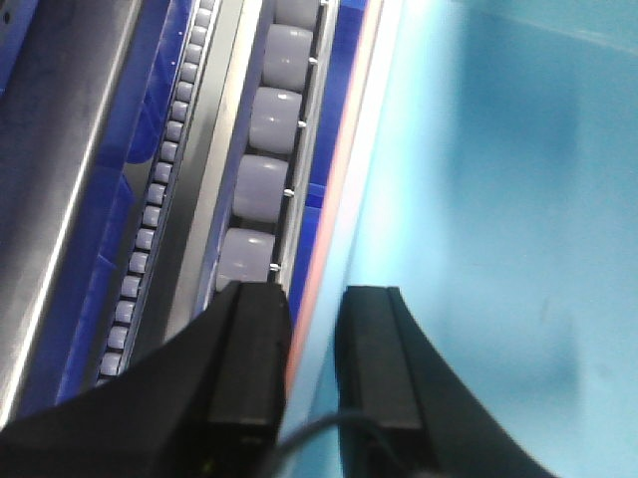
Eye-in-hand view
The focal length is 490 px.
I'd like to know the distance between the surface at column 362, row 273 and the surface at column 524, row 411. (in centimeters) Number only.
8.7

Camera-wise, the surface at column 129, row 119 or the surface at column 350, row 91, which is closer?
surface at column 350, row 91

Estimate how far the surface at column 129, row 119 lies from the surface at column 488, row 234 in the physical scene. (in centimeters) Number only.
18.3

Give me the depth of the surface at column 362, row 273. (in centimeters) Number only.
21.3

I want to know how far the surface at column 524, row 411 is from the camera. (in centimeters) Number only.
20.5

